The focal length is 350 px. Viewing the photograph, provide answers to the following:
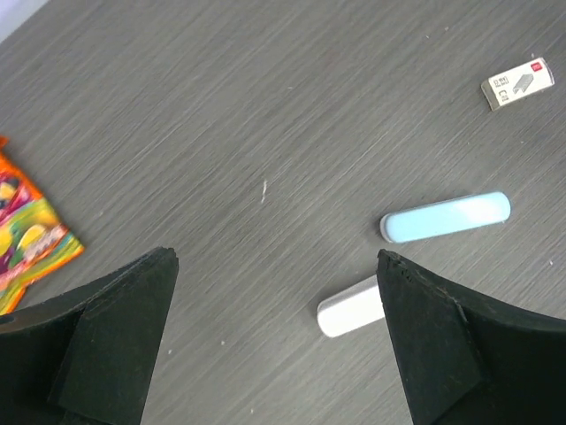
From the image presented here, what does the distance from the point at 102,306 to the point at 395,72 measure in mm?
361

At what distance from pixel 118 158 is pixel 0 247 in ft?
0.48

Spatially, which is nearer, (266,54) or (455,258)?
(455,258)

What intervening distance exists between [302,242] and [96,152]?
0.789 feet

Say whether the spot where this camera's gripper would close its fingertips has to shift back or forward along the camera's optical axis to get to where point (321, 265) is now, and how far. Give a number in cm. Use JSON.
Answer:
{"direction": "forward", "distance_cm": 20.1}

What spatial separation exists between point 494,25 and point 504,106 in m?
0.09

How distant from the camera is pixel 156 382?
35.1 cm

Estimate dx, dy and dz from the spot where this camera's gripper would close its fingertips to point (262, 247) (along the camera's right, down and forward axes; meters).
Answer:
(-0.019, 0.015, 0.206)

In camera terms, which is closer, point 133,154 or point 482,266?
point 482,266

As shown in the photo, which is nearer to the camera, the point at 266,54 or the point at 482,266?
the point at 482,266

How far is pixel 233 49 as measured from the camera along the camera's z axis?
14.66 inches

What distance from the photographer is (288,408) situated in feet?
1.12

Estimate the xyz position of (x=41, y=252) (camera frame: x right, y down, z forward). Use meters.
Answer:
(-0.245, 0.039, 0.346)

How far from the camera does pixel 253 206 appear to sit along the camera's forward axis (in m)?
0.36

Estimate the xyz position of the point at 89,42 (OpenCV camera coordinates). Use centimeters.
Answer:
(-21.6, -19.1, 38.2)

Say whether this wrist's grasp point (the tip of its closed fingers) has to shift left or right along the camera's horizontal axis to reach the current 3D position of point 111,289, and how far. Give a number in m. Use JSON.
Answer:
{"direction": "left", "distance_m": 0.044}

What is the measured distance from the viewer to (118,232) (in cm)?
36.5

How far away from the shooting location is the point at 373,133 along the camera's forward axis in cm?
35.7

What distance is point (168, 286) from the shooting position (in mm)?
140

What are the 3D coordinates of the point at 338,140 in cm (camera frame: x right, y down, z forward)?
(5.6, -7.6, 35.9)

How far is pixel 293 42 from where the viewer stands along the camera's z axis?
1.212ft

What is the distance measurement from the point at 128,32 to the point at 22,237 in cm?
24.6

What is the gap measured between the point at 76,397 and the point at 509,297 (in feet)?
1.23

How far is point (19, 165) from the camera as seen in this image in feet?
1.23

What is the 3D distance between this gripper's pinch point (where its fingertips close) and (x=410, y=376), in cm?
6.8
